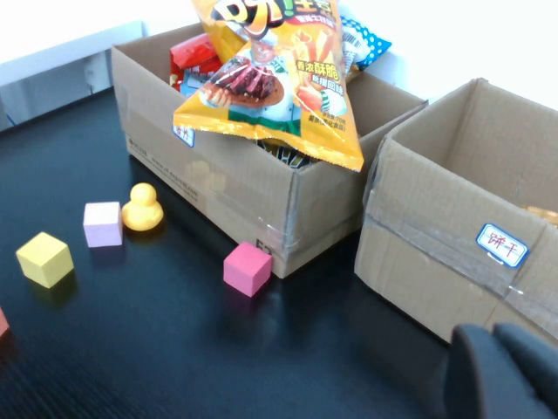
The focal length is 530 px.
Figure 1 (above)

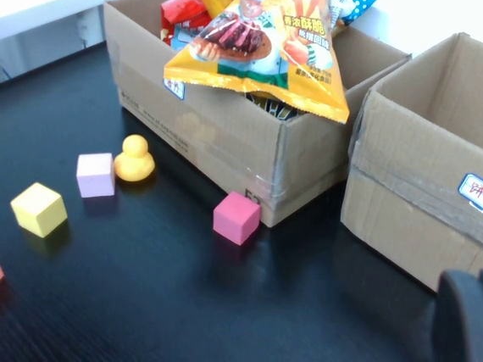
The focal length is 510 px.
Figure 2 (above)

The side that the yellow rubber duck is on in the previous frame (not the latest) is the left.
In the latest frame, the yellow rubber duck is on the left.
